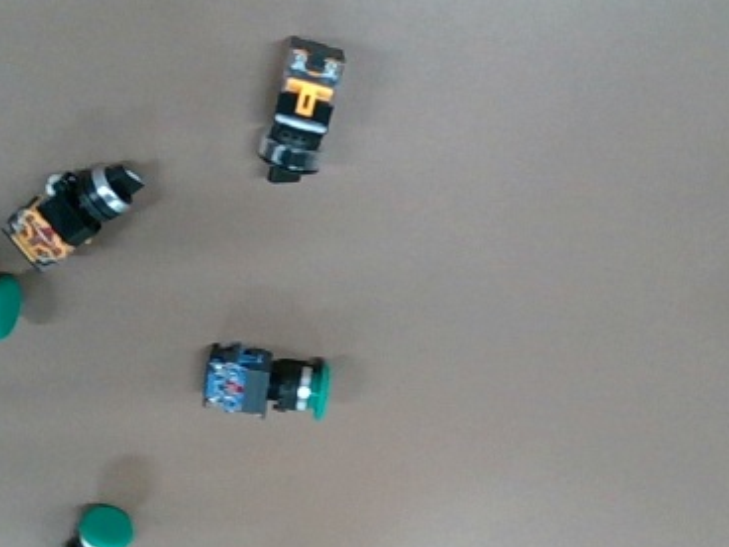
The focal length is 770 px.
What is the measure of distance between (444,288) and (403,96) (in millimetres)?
125

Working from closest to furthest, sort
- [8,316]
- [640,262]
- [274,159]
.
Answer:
[274,159] → [8,316] → [640,262]

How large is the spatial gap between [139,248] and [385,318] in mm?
160

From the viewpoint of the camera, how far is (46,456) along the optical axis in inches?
20.66

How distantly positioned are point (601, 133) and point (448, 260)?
0.387ft

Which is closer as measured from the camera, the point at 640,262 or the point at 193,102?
the point at 193,102

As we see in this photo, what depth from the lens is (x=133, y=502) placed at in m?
0.546

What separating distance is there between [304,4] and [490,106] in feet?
0.389

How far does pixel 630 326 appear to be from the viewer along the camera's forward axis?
0.513 meters

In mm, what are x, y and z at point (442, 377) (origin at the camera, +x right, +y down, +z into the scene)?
(53, 71, 520)

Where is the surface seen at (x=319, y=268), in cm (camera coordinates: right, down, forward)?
(-2.8, -0.3, 48.2)

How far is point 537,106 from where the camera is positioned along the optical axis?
17.70 inches

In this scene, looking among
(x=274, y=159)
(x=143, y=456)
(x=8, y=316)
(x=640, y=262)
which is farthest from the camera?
(x=143, y=456)

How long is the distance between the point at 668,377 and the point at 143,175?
0.375 metres

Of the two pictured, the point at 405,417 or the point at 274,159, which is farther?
the point at 405,417

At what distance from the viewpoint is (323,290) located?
0.488 metres

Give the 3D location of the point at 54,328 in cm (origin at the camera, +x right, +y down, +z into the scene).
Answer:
(-19.7, 3.5, 48.6)

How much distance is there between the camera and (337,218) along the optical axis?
47.0cm

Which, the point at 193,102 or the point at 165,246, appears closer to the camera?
the point at 193,102

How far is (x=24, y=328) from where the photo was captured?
48.5 cm

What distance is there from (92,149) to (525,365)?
0.307 meters

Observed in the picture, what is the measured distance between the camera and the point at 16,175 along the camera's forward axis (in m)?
0.446

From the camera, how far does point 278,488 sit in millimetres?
549
